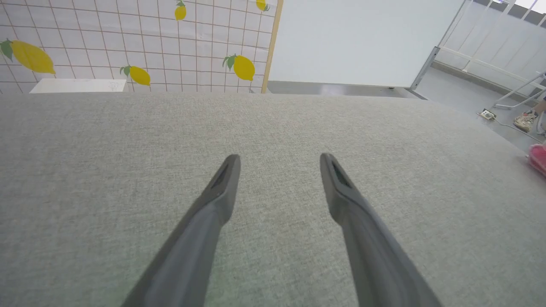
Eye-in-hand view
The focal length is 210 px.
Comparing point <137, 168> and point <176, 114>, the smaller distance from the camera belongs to point <137, 168>.
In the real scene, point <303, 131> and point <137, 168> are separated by sixteen centimetres, point to point.
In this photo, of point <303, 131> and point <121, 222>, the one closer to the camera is point <121, 222>.
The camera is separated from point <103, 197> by twelve centimetres.
